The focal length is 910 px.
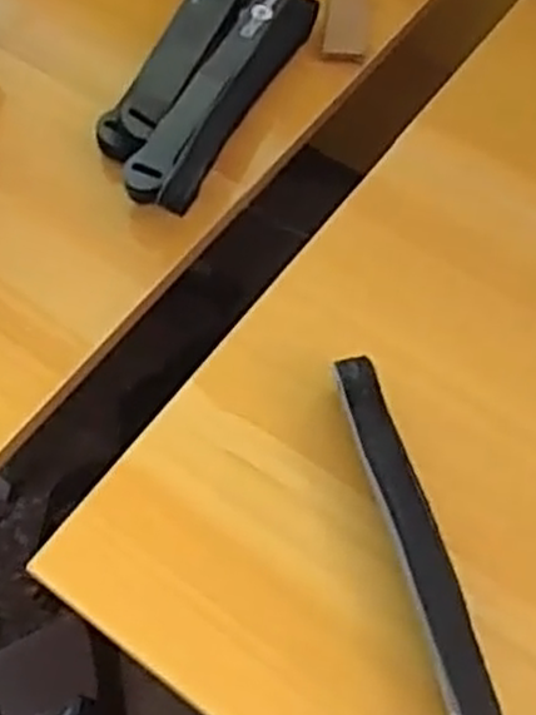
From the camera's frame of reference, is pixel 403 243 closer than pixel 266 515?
No

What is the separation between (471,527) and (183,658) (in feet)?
0.449

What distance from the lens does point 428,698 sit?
37.6cm

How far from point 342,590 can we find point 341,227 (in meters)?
0.184

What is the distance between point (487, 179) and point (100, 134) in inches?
9.09

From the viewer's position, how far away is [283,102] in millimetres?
582

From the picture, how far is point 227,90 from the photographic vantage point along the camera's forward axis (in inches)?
21.22

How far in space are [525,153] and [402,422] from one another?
17.9 centimetres

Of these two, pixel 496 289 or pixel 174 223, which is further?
pixel 174 223

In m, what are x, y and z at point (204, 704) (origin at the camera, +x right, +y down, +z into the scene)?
(-0.026, 0.142, 0.379)

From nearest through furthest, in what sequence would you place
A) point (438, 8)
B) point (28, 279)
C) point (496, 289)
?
1. point (496, 289)
2. point (28, 279)
3. point (438, 8)

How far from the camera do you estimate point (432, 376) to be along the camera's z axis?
1.449ft

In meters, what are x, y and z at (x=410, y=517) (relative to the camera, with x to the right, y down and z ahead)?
(0.059, 0.066, 0.381)

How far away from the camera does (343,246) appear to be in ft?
1.534

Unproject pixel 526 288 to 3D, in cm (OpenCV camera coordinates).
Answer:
(13.2, -3.5, 46.3)

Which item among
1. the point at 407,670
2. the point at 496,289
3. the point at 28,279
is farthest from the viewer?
the point at 28,279

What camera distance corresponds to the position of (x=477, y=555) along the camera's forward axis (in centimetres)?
39.9

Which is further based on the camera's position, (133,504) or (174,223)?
(174,223)

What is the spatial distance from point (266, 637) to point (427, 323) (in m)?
0.170

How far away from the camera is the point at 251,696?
0.383 m

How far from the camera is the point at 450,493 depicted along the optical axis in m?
0.414

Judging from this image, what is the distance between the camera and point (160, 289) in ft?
1.694

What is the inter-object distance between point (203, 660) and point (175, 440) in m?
0.096
